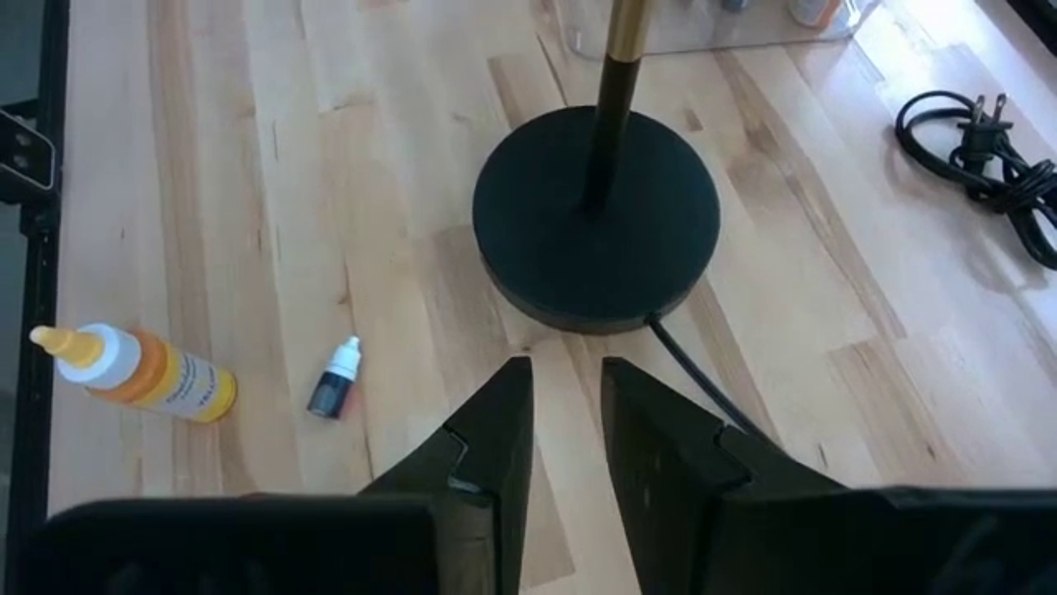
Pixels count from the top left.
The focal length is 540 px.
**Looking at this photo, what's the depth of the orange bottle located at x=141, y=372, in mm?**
246mm.

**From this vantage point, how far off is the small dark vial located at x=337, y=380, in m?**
0.305m.

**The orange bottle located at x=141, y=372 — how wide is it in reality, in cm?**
3.4cm.

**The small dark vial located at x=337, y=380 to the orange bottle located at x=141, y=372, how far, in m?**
0.093m.

